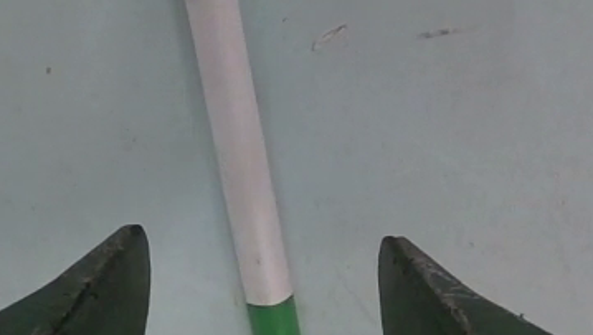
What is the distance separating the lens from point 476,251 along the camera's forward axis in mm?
203

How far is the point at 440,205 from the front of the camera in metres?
0.201

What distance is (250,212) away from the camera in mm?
188

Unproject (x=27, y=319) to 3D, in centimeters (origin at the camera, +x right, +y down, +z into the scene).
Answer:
(-3.9, 2.2, 10.0)

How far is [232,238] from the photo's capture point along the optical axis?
0.190 metres

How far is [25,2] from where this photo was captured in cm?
17.9

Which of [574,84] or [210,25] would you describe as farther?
[574,84]

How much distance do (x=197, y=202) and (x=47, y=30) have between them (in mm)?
59

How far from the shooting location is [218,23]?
18.3 cm

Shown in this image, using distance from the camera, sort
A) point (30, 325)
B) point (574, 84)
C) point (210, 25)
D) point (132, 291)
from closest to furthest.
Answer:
1. point (30, 325)
2. point (132, 291)
3. point (210, 25)
4. point (574, 84)

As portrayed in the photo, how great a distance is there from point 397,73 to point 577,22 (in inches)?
2.19

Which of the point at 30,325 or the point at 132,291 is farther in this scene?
the point at 132,291

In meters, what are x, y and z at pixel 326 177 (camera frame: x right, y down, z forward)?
(0.008, 0.003, 0.195)

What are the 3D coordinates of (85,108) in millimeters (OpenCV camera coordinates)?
(-55, -15, 183)

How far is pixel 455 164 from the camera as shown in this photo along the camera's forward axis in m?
0.201

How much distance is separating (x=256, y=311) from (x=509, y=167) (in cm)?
8.2

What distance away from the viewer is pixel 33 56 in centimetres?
18.0

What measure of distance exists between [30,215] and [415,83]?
109 mm

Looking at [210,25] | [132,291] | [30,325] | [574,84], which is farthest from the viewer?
[574,84]

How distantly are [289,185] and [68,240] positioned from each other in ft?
0.198

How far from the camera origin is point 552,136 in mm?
206

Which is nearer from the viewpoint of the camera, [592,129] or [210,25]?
[210,25]

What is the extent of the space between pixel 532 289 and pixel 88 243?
0.125 m
